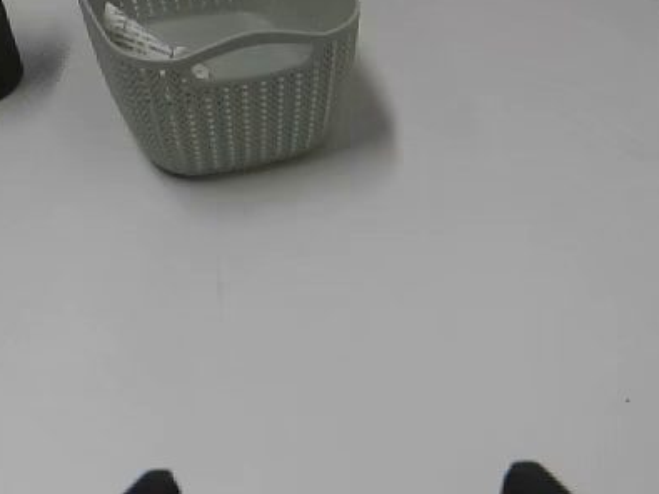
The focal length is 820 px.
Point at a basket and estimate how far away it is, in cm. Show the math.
Pixel: (204, 117)
Edge pixels: (107, 81), (346, 81)
Apparent size = 346 − 107 = 239 px
Physical size ≈ 13.4 cm
Distance from the camera = focal length × physical size ÷ apparent size = 820 × 13.4 ÷ 239 = 46.0 cm
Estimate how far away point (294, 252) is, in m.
0.462
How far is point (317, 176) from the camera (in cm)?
50.2
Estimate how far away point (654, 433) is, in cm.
39.5
